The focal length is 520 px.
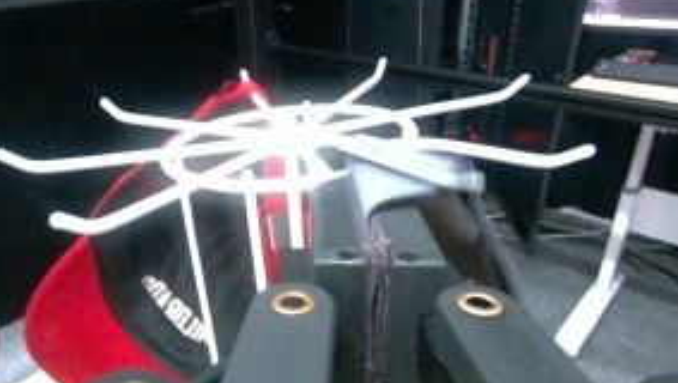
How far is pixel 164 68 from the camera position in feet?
4.59

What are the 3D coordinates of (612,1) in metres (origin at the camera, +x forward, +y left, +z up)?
(1.385, -0.697, 0.489)

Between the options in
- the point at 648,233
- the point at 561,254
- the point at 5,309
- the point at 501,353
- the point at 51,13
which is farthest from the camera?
the point at 561,254

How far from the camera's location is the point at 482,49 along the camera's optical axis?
1991mm

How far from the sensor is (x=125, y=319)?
38.3 centimetres

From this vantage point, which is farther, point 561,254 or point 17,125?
point 561,254

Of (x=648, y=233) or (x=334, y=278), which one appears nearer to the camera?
(x=334, y=278)

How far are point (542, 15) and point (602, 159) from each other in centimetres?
65.3

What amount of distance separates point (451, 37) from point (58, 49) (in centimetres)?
125.0

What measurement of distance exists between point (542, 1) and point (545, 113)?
0.37m

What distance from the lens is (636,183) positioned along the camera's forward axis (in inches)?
59.59

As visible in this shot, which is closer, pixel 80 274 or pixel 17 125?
pixel 80 274

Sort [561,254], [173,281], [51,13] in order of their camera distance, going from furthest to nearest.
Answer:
[561,254]
[51,13]
[173,281]

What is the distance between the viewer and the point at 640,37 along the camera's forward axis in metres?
1.40

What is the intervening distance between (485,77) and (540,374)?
111.8cm

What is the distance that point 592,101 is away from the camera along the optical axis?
1004 mm

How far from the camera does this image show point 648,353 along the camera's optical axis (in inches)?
59.32

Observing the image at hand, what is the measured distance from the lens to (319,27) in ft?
5.67

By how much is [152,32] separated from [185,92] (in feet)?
0.65

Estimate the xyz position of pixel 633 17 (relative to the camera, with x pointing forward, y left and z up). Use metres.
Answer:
(1.367, -0.741, 0.439)

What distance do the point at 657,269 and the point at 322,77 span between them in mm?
1334

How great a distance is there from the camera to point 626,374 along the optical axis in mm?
1431

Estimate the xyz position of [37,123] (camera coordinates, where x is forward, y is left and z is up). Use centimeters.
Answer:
(117.3, 70.8, 16.1)
